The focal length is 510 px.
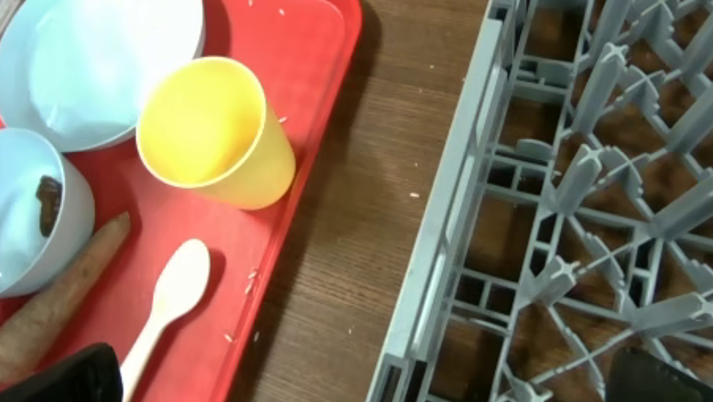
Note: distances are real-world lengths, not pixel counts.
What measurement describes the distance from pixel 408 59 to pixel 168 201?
0.649ft

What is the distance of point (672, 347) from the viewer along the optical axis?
268 mm

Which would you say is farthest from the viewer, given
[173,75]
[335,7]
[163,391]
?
[335,7]

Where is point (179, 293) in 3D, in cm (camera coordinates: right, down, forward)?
(-11.3, 5.9, 33.1)

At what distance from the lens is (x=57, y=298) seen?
33.4 cm

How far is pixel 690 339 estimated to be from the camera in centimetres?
26.2

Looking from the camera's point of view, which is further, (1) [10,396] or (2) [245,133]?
(2) [245,133]

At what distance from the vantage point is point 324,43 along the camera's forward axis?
375mm

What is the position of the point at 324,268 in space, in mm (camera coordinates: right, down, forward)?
(-20, 42, 328)

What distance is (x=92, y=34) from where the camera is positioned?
1.395 feet

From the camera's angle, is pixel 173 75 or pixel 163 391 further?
pixel 163 391

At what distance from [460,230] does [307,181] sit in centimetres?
12.4

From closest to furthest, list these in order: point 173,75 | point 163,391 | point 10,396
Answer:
point 10,396 → point 173,75 → point 163,391

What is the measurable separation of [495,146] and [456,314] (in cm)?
10.2

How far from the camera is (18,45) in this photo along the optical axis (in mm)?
421

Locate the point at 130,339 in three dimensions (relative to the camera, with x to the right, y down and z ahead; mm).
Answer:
(-148, 90, 340)

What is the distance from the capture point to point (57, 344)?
35.0 centimetres

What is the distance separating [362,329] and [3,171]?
286mm

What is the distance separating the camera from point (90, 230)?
0.357 m

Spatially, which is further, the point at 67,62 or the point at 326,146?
the point at 67,62

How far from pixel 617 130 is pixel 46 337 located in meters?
0.380

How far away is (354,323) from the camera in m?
0.313

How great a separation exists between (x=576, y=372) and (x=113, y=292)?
0.296 meters
